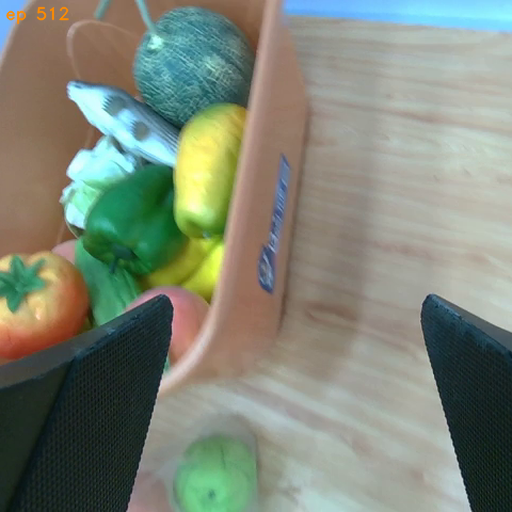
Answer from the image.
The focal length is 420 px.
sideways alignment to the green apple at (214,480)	left: 6 cm
